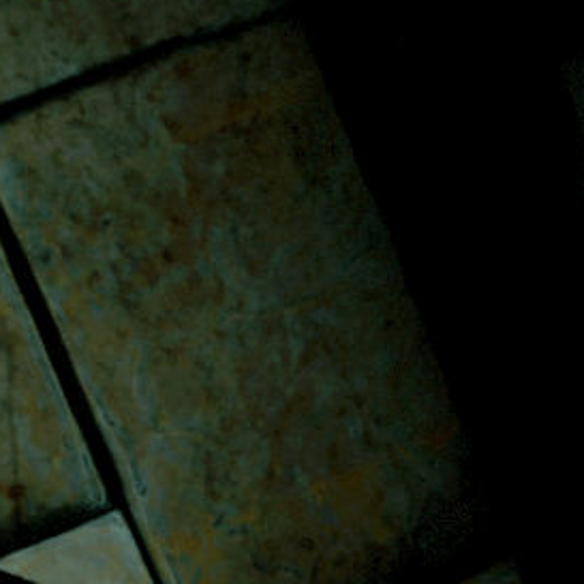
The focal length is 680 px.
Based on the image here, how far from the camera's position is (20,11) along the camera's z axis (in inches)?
26.6

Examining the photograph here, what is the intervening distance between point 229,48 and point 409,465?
493mm

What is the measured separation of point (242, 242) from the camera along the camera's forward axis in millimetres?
725

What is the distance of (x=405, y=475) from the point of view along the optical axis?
774 millimetres

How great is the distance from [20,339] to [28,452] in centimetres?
12

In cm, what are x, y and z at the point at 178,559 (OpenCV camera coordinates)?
(-12, 29, 75)

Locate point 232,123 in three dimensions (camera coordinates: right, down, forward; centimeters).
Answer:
(-6, -18, 71)

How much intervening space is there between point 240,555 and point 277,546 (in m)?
0.04

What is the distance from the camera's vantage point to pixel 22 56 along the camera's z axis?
2.23ft

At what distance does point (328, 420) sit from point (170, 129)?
14.0 inches

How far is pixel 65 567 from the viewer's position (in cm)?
74

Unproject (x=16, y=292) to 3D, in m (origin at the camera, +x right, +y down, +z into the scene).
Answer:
(-0.28, 0.00, 0.70)

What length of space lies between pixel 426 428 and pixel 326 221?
258 mm

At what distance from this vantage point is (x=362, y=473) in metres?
0.77

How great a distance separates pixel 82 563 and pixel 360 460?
320 mm

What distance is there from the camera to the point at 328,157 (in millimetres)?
726

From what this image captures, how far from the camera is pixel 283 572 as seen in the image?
2.52ft

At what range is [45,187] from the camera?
0.70 m
